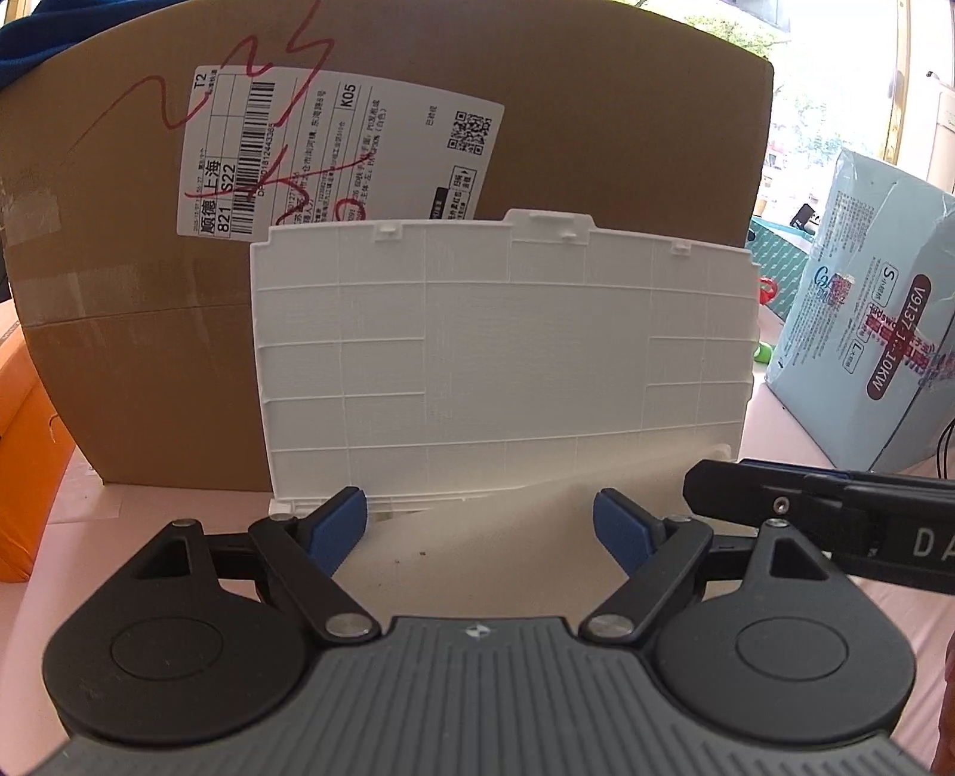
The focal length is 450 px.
A gripper closing on the white ribbed storage box needs an opening of about 10 cm.
The vector from the white ribbed storage box at x=429, y=362 to the big brown cardboard carton at x=634, y=122 has a length of 13 cm.
In camera coordinates, the white ribbed storage box has a depth of 16 cm.
